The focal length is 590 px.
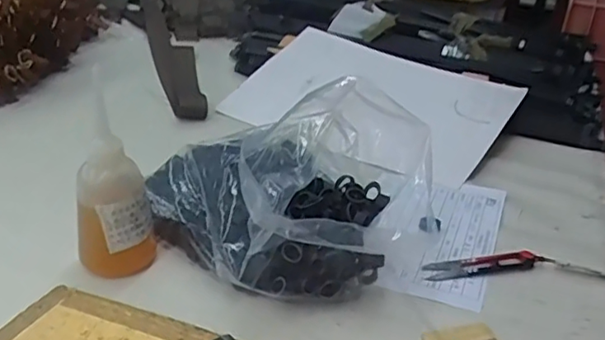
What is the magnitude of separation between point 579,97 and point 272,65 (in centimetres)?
43.9

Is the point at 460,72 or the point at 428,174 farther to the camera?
the point at 460,72

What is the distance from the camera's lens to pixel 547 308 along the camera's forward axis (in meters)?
0.50

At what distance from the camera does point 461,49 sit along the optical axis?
0.97m

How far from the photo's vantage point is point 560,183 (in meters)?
0.68

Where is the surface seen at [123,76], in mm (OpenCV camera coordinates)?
(-295, -154, 972)

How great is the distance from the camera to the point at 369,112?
1.679 ft

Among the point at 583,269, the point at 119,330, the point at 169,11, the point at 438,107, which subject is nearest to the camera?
the point at 119,330

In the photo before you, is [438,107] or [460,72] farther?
[460,72]

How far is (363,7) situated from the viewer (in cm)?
104.4

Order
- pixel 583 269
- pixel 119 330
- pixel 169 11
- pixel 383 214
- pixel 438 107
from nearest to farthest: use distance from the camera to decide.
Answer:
pixel 119 330 < pixel 383 214 < pixel 583 269 < pixel 438 107 < pixel 169 11

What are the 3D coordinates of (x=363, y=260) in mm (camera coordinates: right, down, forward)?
(49, 72, 471)

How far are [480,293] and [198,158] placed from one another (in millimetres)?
293

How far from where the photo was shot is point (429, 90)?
0.84 metres

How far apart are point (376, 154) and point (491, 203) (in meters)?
0.18

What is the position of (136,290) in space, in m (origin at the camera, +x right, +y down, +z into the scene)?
(-0.142, 0.104, 0.506)

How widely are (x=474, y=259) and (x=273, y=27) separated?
0.61 meters

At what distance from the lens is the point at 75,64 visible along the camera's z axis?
99.4 cm

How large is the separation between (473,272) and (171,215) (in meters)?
0.29

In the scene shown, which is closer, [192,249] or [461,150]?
[192,249]

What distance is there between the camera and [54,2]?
0.90m

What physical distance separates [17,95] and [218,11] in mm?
464

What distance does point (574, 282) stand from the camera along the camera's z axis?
21.18 inches
